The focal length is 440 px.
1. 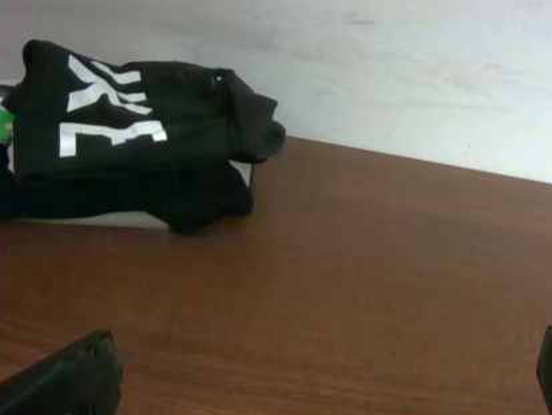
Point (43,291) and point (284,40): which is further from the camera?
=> It's point (284,40).
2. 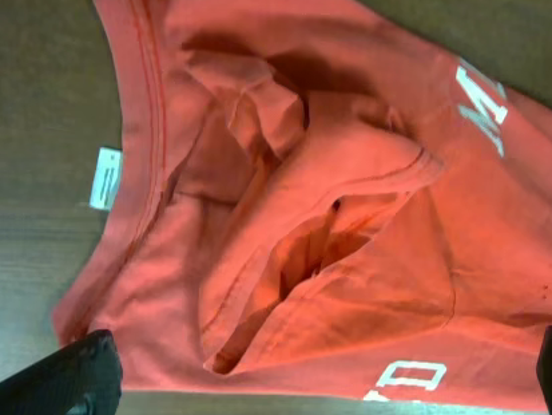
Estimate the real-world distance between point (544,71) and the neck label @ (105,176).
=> About 0.268 meters, straight-line.
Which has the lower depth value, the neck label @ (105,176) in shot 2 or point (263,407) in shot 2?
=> It looks like the neck label @ (105,176) in shot 2 is nearer.
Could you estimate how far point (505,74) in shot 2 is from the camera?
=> Approximately 0.248 meters.
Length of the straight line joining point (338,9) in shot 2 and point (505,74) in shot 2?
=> ~0.115 meters
